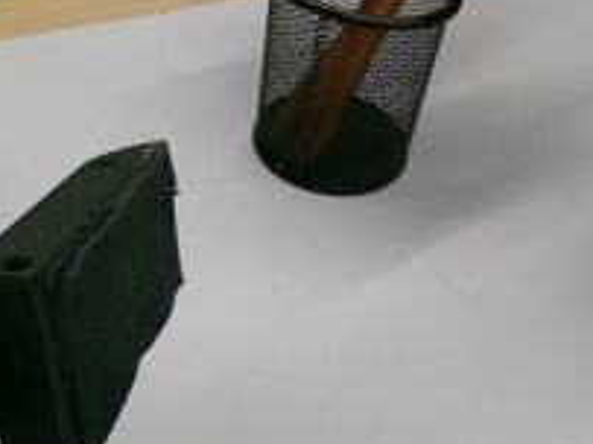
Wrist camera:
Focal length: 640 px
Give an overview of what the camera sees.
A black mesh holder with a brown, wooden-looking item leaning inside it stands on a white surface. A dark gripper finger comes in from the left, and a strip of tan surface shows at the top left corner.

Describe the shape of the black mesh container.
Round, open-topped cylinder

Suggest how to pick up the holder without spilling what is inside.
Grip its sides gently and keep it upright

Which has the larger distance to the camera, the surface at [89, 436] or the cup seen at [343, 77]?
cup seen at [343, 77]

